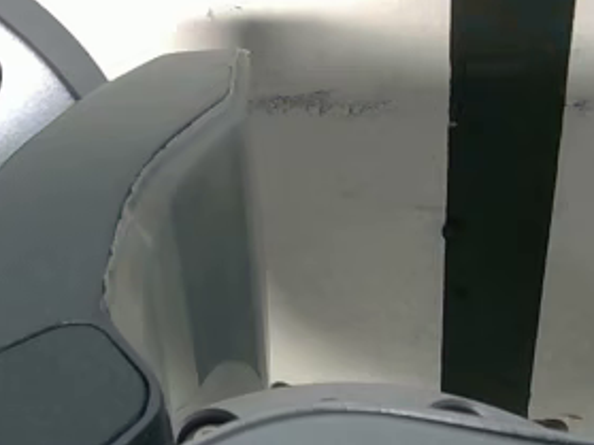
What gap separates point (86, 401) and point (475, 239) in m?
0.118

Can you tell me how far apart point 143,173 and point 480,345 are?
12.2cm

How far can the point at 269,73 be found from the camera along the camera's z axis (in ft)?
0.518

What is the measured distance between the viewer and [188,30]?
0.155m

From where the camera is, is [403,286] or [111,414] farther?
[403,286]

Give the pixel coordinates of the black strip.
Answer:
(516,81)

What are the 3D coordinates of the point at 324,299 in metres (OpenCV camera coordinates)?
(0.006, 0.017, 0.194)

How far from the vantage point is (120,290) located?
0.082 metres

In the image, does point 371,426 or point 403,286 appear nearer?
point 371,426

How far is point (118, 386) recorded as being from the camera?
2.77 inches

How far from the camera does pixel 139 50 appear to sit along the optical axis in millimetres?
160

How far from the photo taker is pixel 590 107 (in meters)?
0.149

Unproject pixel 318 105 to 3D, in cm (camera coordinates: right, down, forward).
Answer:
(0.4, -2.3, 16.0)

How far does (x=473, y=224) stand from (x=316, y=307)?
45mm

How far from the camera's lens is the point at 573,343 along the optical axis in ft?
0.612

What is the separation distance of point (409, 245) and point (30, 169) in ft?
0.334

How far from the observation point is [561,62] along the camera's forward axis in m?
0.144

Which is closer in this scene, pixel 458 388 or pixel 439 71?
pixel 439 71
